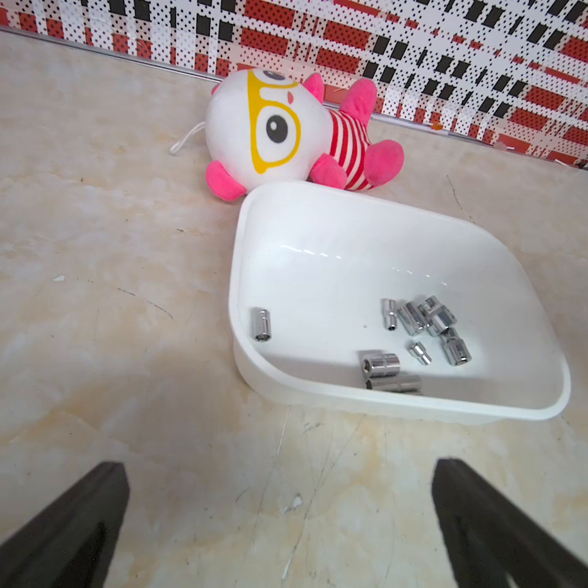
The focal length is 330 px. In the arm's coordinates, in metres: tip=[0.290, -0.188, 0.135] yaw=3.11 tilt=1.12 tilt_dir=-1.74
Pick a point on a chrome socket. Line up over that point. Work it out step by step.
Chrome socket: pixel (379, 364)
Where the gripper would land: (220, 514)
Error right in the image ≈ 0.119 m
Error up in the image ≈ 0.098 m
Image right, in the arm's axes = (cos(yaw), sin(yaw)) = (cos(3.11), sin(3.11)) = (-1.000, 0.032)
Image up, in the arm's axes = (-sin(yaw), cos(yaw)) = (-0.032, -1.000)
Move = error right · image right + error up · image up = 0.119 · (-1.000, 0.032) + 0.098 · (-0.032, -1.000) = (-0.122, -0.094) m
New position = tip + move = (0.290, -0.188) + (-0.122, -0.094) = (0.168, -0.282) m
Length of the move = √((-0.122)² + (-0.094)²) = 0.154 m
Lined up already (within 0.02 m)? 0.154 ≥ 0.02, so no
